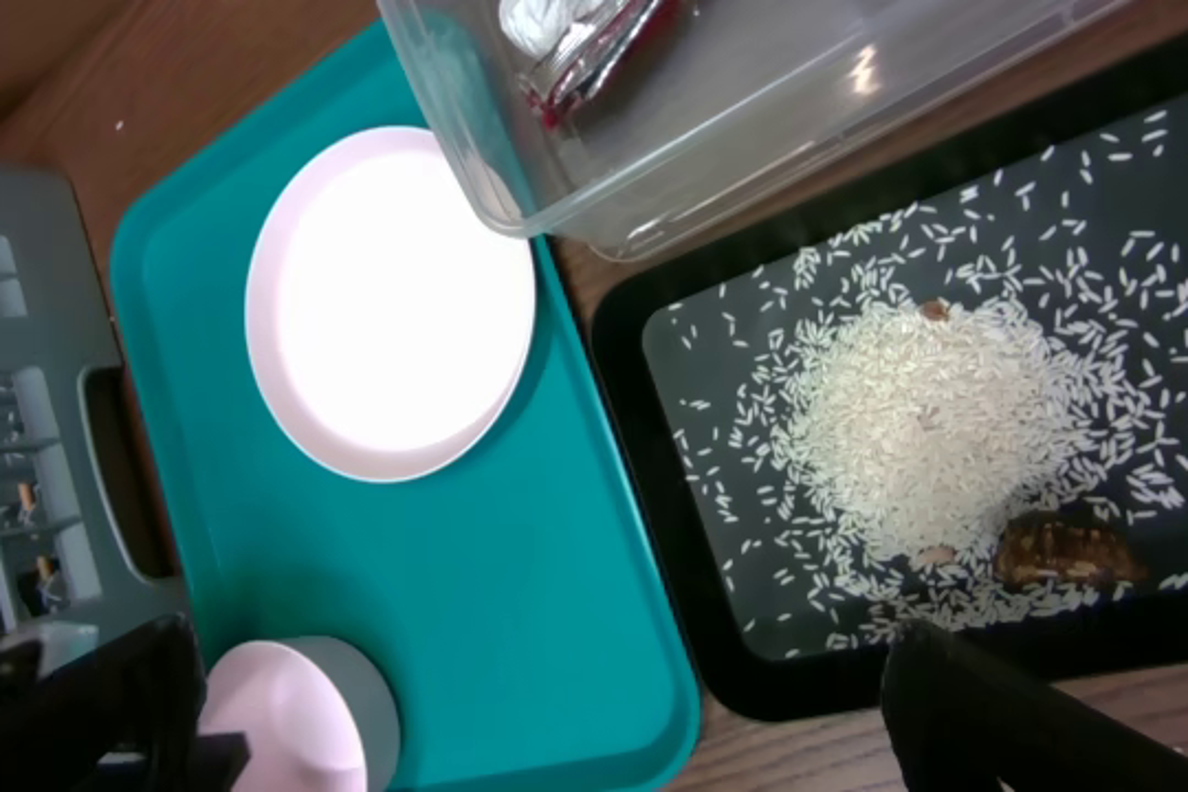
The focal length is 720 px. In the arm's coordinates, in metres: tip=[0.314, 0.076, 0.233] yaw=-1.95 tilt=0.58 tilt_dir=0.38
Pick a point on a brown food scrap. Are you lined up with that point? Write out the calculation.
Brown food scrap: pixel (1057, 551)
Going straight down, the gripper lands at: (765, 465)
Offset right in the image ~ 0.104 m
Offset up in the image ~ -0.023 m
Image right, in the arm's axes = (cos(yaw), sin(yaw)) = (cos(-1.95), sin(-1.95)) = (-0.370, -0.929)
Image up, in the arm's axes = (-sin(yaw), cos(yaw)) = (0.929, -0.370)
Move = offset right * image right + offset up * image up = 0.104 * (-0.370, -0.929) + (-0.023) * (0.929, -0.370) = (-0.060, -0.088) m
Target = tip + move = (0.314, 0.076) + (-0.060, -0.088) = (0.254, -0.012) m
Distance to move = sqrt((-0.060)**2 + (-0.088)**2) = 0.107 m
Lined up (within 0.02 m)? 0.107 >= 0.02, so no
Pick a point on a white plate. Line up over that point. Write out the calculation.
White plate: pixel (392, 287)
Going straight down, the gripper lands at: (765, 465)
Offset right in the image ~ -0.198 m
Offset up in the image ~ 0.087 m
Image right, in the arm's axes = (cos(yaw), sin(yaw)) = (cos(-1.95), sin(-1.95)) = (-0.370, -0.929)
Image up, in the arm's axes = (-sin(yaw), cos(yaw)) = (0.929, -0.370)
Move = offset right * image right + offset up * image up = -0.198 * (-0.370, -0.929) + 0.087 * (0.929, -0.370) = (0.154, 0.152) m
Target = tip + move = (0.314, 0.076) + (0.154, 0.152) = (0.468, 0.228) m
Distance to move = sqrt(0.154**2 + 0.152**2) = 0.216 m
Lined up to begin with (within 0.02 m)? 0.216 >= 0.02, so no
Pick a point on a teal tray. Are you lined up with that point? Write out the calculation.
Teal tray: pixel (474, 570)
Going straight down, the gripper lands at: (765, 465)
Offset right in the image ~ -0.147 m
Offset up in the image ~ -0.064 m
Image right, in the arm's axes = (cos(yaw), sin(yaw)) = (cos(-1.95), sin(-1.95)) = (-0.370, -0.929)
Image up, in the arm's axes = (-sin(yaw), cos(yaw)) = (0.929, -0.370)
Move = offset right * image right + offset up * image up = -0.147 * (-0.370, -0.929) + (-0.064) * (0.929, -0.370) = (-0.005, 0.160) m
Target = tip + move = (0.314, 0.076) + (-0.005, 0.160) = (0.309, 0.236) m
Distance to move = sqrt((-0.005)**2 + 0.160**2) = 0.160 m
Lined up (within 0.02 m)? 0.160 >= 0.02, so no
